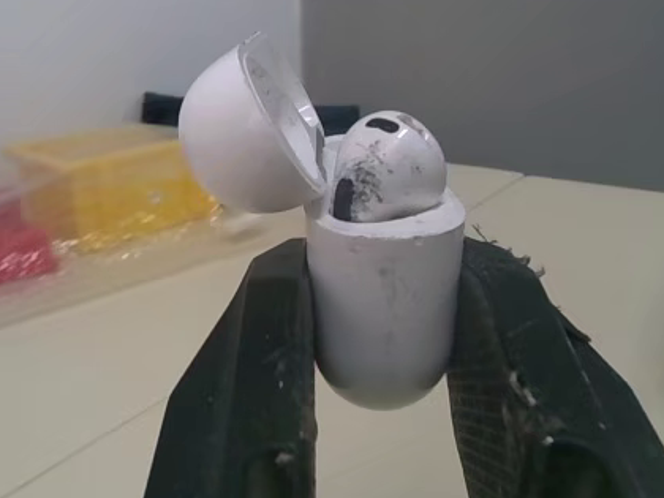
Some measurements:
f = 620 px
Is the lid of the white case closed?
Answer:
No, the lid is open.
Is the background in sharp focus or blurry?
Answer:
Somewhat blurry
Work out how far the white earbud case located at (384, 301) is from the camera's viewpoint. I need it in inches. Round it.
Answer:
3 in
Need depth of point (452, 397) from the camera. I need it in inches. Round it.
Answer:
3 in
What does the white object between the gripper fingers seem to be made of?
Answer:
Hard, smooth plastic
